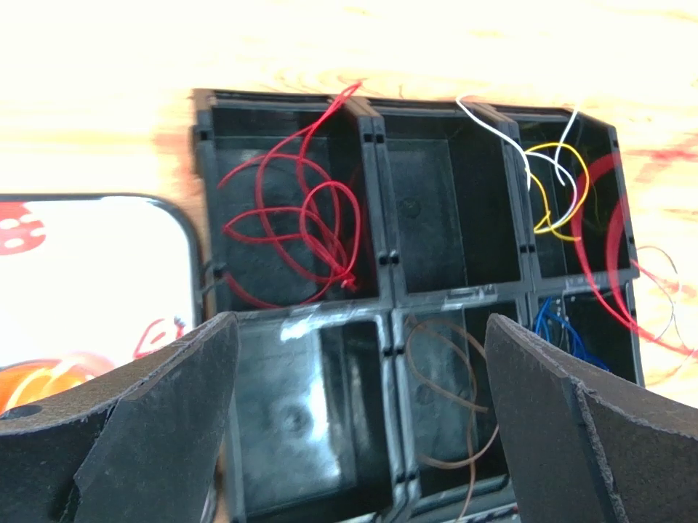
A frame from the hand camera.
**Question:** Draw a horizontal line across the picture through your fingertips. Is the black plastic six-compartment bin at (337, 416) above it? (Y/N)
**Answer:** N.

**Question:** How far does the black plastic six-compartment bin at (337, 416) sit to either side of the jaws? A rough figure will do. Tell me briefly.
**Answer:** About 1 inch to the left.

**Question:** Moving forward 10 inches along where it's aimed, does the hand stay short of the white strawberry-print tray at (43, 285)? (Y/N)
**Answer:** N.

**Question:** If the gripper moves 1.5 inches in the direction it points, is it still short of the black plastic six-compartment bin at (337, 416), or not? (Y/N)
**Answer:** Y.

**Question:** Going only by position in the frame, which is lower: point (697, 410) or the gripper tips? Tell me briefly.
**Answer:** Point (697, 410) is lower in the frame.

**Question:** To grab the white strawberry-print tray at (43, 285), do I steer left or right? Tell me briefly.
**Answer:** Left!

